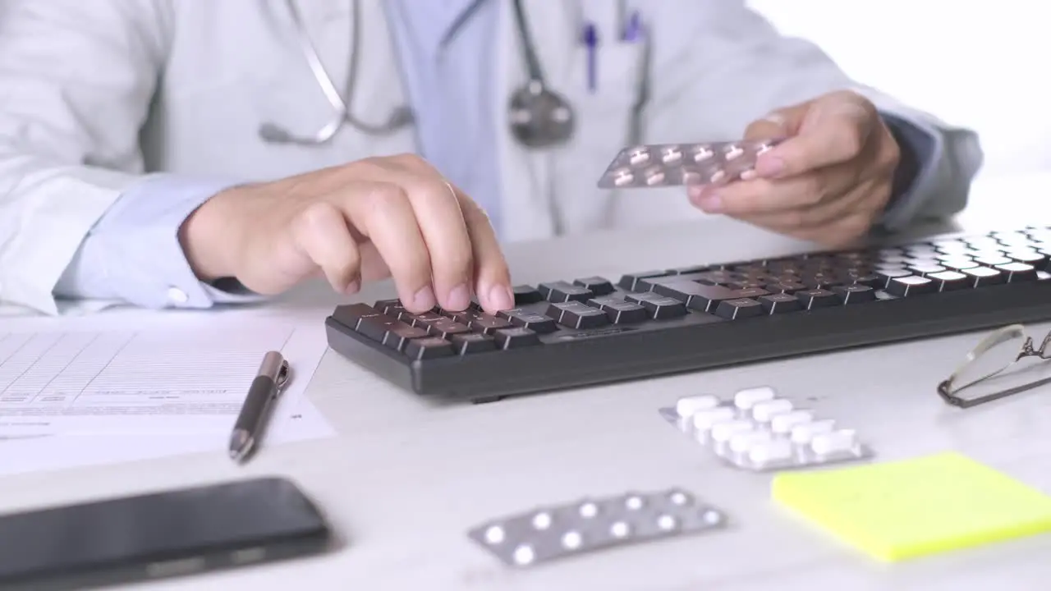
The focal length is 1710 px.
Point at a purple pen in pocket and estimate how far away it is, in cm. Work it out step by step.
Location: (592, 52)
Edge pixels: (589, 22), (593, 92)
Size in pixels = √((593 - 589)² + (92 - 22)²) = 70 px
Physical size ≈ 5.3 cm
Distance = focal length × physical size / size in pixels = 1710 × 5.3 / 70 = 129.5 cm
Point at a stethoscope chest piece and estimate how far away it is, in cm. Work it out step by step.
Location: (540, 116)
Edge pixels: (514, 92), (566, 141)
Size in pixels = √((566 - 514)² + (141 - 92)²) = 71 px
Physical size ≈ 5.2 cm
Distance = focal length × physical size / size in pixels = 1710 × 5.2 / 71 = 125.2 cm
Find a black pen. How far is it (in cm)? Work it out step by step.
Location: (258, 405)
Edge pixels: (235, 460), (280, 354)
Size in pixels = √((280 - 235)² + (460 - 354)²) = 115 px
Physical size ≈ 4.4 cm
Distance = focal length × physical size / size in pixels = 1710 × 4.4 / 115 = 65.4 cm
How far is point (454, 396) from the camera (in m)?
0.664
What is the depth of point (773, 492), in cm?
57.6
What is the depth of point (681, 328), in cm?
69.4
